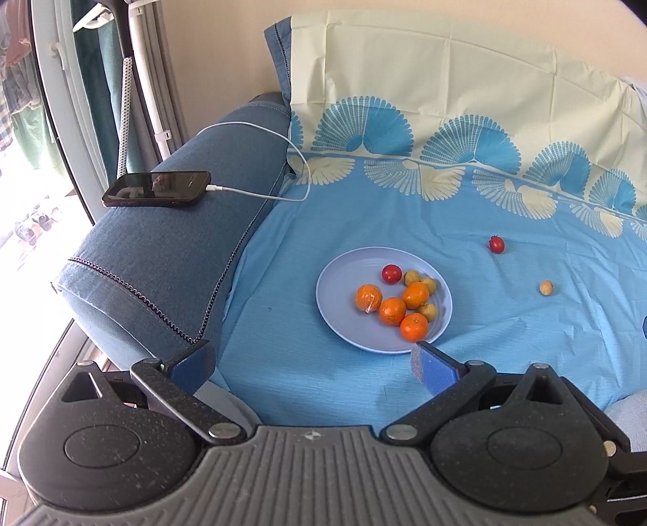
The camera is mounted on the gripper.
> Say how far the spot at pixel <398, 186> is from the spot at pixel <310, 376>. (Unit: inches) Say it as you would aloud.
nineteen inches
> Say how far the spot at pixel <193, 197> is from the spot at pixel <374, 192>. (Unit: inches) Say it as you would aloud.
sixteen inches
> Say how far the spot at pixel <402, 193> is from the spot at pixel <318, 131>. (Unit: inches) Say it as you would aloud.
ten inches
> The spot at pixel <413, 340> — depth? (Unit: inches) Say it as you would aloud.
fourteen inches
